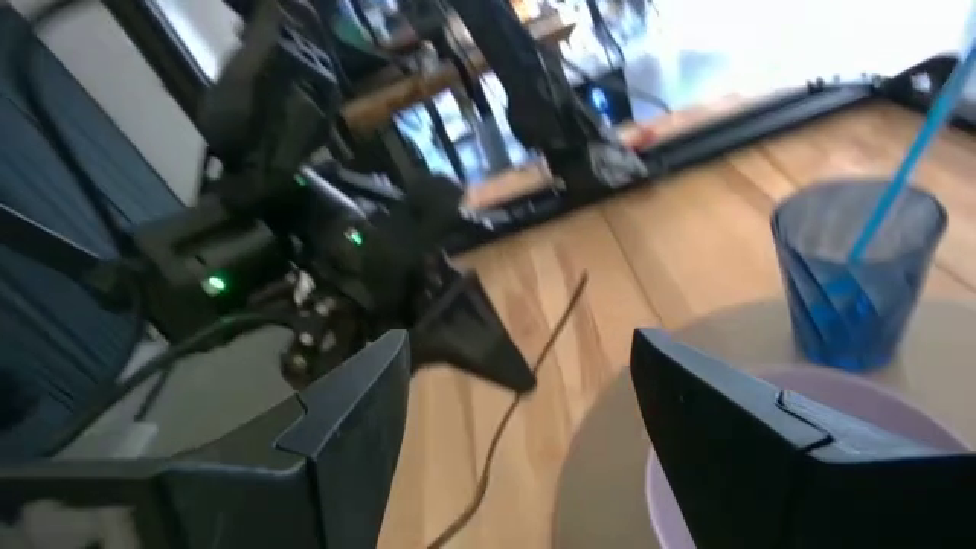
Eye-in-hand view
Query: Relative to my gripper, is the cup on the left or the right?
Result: Right.
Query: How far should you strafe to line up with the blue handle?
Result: Right: 261 millimeters.
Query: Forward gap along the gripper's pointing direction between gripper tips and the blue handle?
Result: 212 millimeters.
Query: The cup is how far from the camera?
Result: 302 millimeters.
